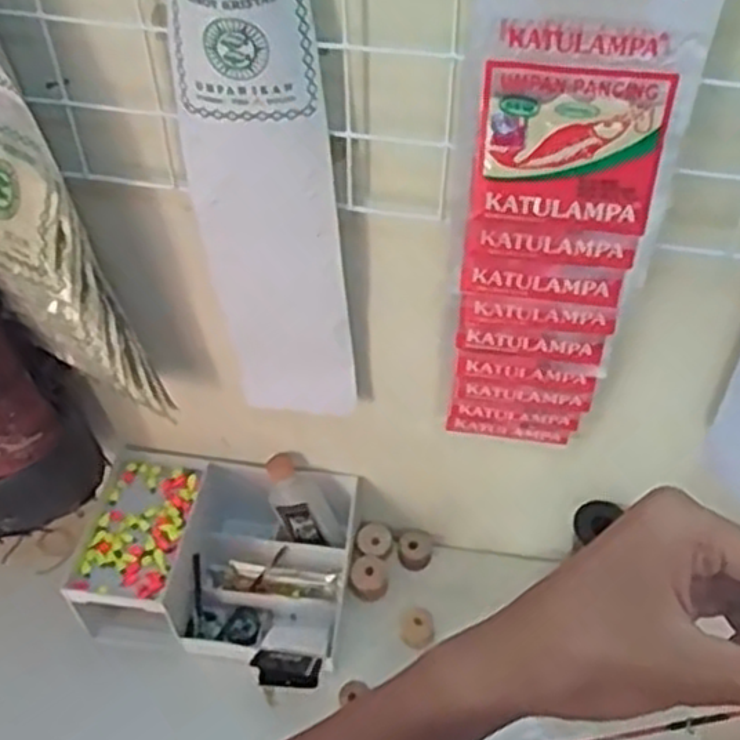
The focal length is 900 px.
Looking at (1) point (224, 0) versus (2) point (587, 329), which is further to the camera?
(2) point (587, 329)

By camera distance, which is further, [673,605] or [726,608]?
[726,608]

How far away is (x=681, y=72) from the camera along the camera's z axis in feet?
1.465

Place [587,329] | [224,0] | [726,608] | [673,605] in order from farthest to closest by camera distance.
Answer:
[587,329], [224,0], [726,608], [673,605]

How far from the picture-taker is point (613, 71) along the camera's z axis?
0.453 m

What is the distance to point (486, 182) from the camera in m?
0.505

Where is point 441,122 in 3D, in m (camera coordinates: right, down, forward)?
(0.041, -0.143, 0.509)

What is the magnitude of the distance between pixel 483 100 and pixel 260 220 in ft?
0.562

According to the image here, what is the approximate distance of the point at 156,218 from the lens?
61.3 centimetres

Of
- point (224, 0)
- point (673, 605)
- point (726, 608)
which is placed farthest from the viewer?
point (224, 0)

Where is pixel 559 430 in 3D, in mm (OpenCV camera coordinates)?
(148, 45, 704)

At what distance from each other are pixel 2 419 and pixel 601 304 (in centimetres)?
44.7

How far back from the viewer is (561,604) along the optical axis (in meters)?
0.324

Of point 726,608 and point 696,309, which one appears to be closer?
point 726,608

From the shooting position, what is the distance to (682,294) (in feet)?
2.019

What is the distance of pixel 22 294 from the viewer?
0.618m

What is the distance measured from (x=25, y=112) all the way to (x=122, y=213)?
0.321 ft

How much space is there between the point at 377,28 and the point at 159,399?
0.356 metres

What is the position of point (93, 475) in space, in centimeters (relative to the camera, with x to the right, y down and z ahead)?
(-24.0, 8.9, 80.4)

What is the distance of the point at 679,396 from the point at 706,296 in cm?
10.3

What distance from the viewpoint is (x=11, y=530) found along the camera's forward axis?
0.788m

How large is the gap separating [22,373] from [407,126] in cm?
36.1

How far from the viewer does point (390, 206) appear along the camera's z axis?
1.894 ft
